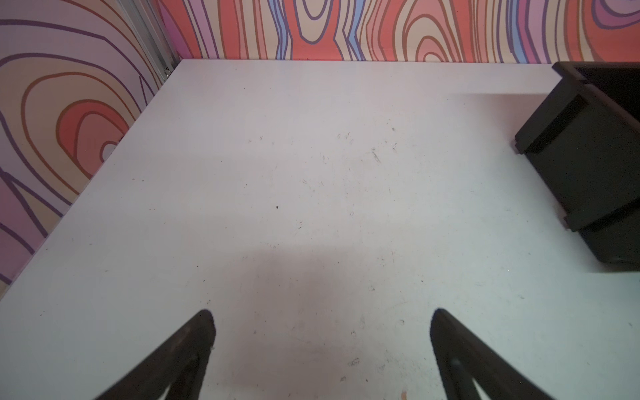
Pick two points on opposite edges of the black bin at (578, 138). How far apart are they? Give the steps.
True size: about 14.5 cm
Edges: (577, 62), (577, 231)
Size in pixels = 231 - 62 = 169 px
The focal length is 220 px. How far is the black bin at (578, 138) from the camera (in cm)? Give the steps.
Depth = focal length * true size / size in pixels = 220 * 14.5 / 169 = 18.9 cm
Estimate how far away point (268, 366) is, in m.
0.151
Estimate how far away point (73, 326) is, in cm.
16.5
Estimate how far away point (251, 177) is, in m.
0.241
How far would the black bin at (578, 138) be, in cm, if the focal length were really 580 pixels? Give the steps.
Depth = focal length * true size / size in pixels = 580 * 14.5 / 169 = 49.8 cm
